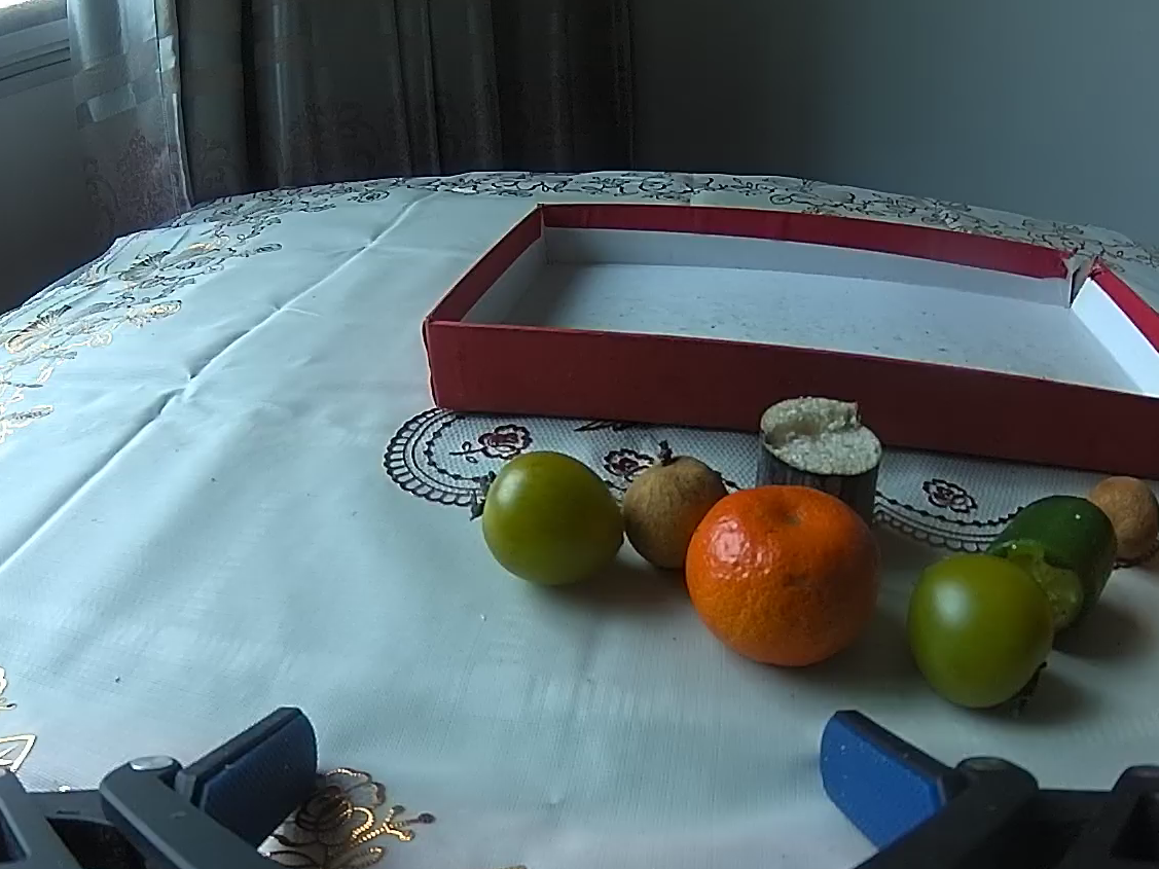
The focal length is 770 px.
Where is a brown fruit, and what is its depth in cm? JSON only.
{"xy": [671, 511], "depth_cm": 19.3}
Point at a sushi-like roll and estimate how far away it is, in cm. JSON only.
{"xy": [818, 458], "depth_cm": 19.3}
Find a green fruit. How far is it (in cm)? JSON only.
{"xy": [553, 516], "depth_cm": 18.3}
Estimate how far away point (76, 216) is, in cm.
70.8
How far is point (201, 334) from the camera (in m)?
0.355
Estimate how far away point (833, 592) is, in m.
0.159
